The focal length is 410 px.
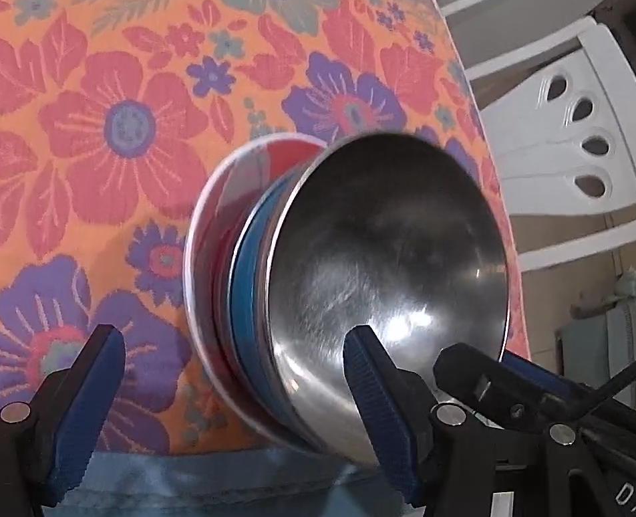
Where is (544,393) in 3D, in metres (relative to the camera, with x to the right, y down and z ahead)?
(0.078, 0.045, 0.118)

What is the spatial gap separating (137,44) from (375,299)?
209 millimetres

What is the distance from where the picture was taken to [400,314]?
17.7 cm

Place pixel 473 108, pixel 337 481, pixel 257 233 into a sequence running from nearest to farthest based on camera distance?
1. pixel 257 233
2. pixel 337 481
3. pixel 473 108

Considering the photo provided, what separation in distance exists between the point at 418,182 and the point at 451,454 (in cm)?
11.5

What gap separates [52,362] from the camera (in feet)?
0.51

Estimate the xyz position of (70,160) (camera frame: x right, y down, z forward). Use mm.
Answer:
(-127, -51, 180)

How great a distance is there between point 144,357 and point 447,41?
44.5cm

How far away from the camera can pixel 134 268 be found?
0.19 metres

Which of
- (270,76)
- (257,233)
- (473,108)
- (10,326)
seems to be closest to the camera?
(257,233)

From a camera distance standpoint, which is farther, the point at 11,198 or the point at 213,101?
the point at 213,101

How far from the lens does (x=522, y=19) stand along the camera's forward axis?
2.505 ft

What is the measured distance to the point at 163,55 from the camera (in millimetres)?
224

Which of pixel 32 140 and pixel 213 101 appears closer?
pixel 32 140

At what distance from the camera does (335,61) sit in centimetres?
30.2

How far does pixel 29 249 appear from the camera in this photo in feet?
0.52

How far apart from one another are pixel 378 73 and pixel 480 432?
314mm

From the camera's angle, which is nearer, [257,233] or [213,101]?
[257,233]

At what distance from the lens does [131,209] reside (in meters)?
0.19

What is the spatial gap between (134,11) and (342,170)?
0.20 meters

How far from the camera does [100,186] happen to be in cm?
18.7

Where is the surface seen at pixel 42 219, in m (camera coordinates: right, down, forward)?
(-0.133, -0.018, 0.166)

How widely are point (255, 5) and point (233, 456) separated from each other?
12.35 inches
